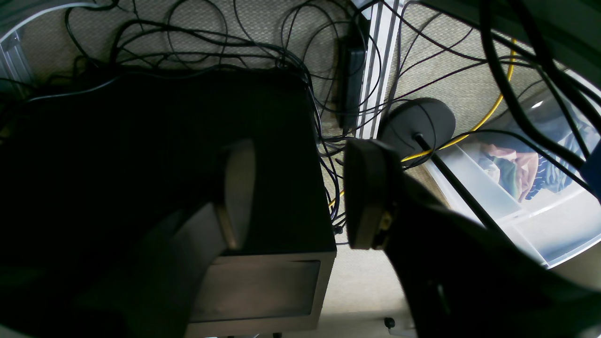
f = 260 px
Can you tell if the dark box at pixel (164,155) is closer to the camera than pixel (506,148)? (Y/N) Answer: Y.
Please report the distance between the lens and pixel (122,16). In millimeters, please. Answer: Pixel (122,16) sits about 489 millimeters away.
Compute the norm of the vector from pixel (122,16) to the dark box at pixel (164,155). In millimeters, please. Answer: About 363 millimeters apart.
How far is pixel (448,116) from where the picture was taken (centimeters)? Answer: That's 66.2 centimeters.
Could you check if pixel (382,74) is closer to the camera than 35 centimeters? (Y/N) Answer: N.
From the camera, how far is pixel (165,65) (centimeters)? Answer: Somewhere near 54.5 centimeters.
